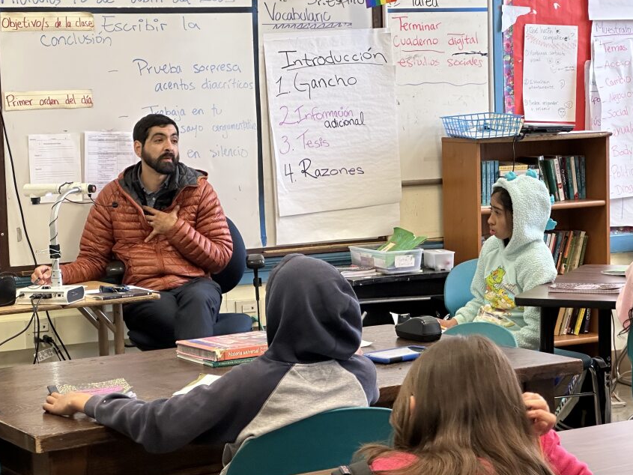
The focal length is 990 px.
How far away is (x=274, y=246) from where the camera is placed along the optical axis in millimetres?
4972

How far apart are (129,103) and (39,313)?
1.05 m

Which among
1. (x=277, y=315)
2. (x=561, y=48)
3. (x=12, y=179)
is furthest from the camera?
(x=561, y=48)

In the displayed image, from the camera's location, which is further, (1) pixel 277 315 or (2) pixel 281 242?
(2) pixel 281 242

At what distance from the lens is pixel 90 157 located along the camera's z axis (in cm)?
455

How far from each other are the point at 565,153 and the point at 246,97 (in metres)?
1.87

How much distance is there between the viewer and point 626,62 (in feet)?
18.3

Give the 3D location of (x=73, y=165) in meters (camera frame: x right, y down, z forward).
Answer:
(-1.12, -0.33, 4.53)

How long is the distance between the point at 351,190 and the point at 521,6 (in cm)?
141

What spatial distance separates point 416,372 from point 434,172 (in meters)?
3.97

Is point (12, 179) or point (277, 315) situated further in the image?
point (12, 179)

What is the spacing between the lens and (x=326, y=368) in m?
2.04

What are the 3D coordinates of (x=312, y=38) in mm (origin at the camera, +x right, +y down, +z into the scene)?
(-19, -996, 4955)

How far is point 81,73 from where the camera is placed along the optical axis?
4517 millimetres

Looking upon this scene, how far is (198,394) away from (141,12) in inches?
117

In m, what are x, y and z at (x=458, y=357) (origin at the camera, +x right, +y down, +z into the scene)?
(0.20, 0.17, 1.37)

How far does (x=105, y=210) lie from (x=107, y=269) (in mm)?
279

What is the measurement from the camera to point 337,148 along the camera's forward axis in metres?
5.05

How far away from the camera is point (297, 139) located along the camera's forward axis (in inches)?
195

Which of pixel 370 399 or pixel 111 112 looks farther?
pixel 111 112

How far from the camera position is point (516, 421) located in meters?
1.37

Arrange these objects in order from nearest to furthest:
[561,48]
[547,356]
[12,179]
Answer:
[547,356] < [12,179] < [561,48]

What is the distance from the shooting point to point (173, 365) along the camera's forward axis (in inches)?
103
